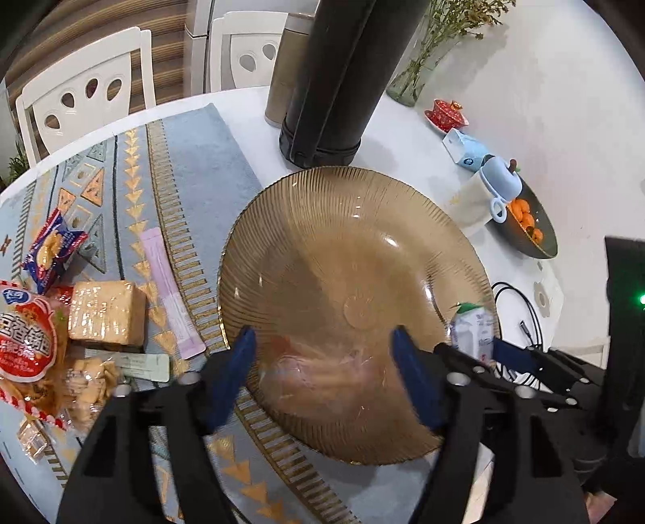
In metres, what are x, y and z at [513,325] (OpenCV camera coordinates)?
(0.319, 0.098, 0.317)

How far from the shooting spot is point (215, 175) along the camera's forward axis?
0.909 ft

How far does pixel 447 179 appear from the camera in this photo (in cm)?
43.6

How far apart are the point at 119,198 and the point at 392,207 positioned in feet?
1.099

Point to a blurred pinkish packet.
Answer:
(306, 367)

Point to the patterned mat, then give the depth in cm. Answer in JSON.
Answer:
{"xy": [193, 161], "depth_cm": 27.8}

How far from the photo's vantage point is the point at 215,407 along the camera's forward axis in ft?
0.208

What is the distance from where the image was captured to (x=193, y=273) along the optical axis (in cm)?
22.0

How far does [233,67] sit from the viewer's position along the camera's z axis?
0.414 meters

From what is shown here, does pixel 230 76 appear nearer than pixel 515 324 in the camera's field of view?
No

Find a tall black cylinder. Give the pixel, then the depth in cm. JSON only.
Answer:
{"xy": [334, 81], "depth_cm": 18.6}

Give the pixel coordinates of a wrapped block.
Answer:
(106, 312)

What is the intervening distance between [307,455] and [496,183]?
0.381 meters

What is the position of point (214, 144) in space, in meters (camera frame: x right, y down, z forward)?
(-0.153, -0.175, 0.300)

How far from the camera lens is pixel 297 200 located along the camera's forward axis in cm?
22.0

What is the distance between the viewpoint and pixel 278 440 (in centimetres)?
17.5

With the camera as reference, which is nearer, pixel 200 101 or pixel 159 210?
pixel 159 210

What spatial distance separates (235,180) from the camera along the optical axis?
28.2cm

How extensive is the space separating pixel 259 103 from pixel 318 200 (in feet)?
0.985

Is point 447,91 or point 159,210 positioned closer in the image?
point 159,210

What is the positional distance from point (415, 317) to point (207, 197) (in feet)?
0.904

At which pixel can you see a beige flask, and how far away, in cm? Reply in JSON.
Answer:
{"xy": [288, 61], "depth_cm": 25.8}
